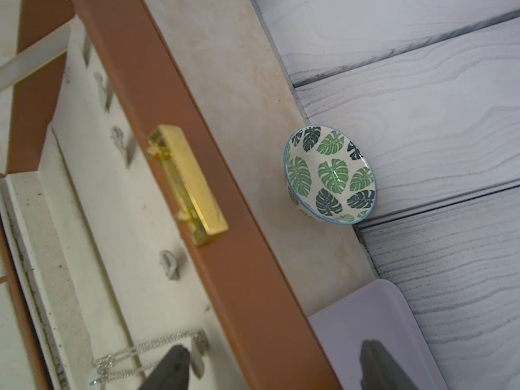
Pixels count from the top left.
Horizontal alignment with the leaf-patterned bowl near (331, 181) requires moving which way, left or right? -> Right, that's it.
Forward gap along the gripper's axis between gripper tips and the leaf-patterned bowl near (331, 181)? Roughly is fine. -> 28 cm from the fingertips.
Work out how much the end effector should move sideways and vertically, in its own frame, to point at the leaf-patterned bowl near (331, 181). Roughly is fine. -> Go 7 cm to the right and 8 cm down.
